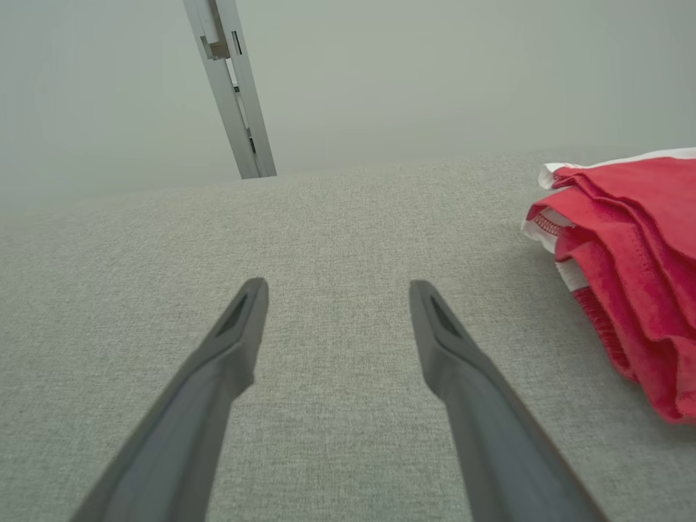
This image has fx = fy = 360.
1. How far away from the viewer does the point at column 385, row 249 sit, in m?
0.266 meters
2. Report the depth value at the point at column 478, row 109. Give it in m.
0.653 meters
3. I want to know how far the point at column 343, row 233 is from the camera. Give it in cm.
28.6 centimeters
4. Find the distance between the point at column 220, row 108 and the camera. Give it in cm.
64.4 centimeters
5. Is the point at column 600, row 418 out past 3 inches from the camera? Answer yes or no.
yes
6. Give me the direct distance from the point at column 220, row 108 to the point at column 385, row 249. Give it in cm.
53.6 centimeters
